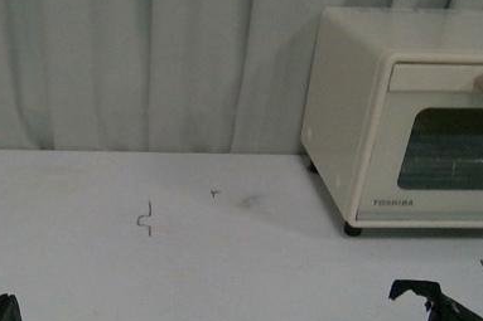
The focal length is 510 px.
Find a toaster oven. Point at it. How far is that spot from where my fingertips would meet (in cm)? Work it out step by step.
Where the fingertips would meet: at (212, 298), depth ~ 10.2 cm
Toaster oven: at (439, 110), depth ~ 47.1 cm
Ahead = object depth - fingertip depth = 47.1 - 10.2 = 36.9 cm
Right of the fingertips ~ 24.6 cm
Down from the fingertips ~ -9.9 cm
Total distance = sqrt(ahead**2 + right**2 + down**2) = sqrt(36.9**2 + 24.6**2 + (-9.9)**2) = 45.4 cm
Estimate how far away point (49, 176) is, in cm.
64.7
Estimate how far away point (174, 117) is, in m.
0.649
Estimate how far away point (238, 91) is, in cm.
63.2
